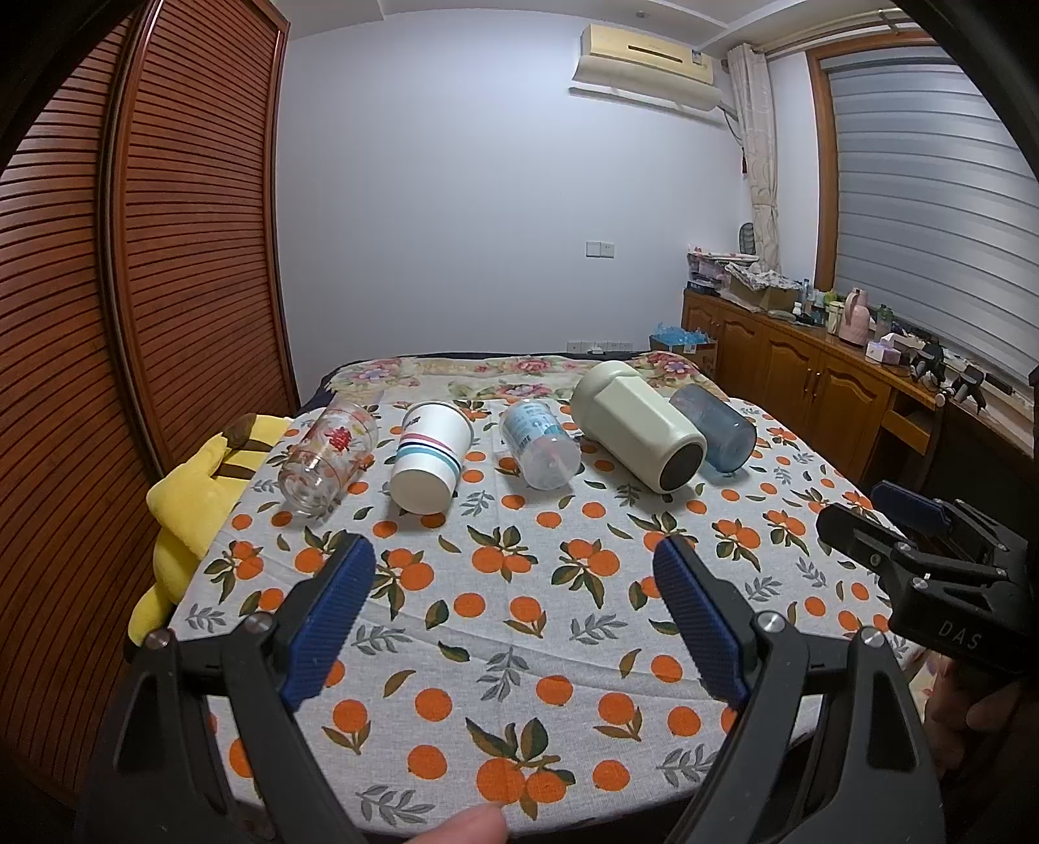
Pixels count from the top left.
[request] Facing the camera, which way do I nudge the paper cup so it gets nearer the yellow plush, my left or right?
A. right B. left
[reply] A. right
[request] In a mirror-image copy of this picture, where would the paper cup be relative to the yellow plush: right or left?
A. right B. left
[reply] B. left
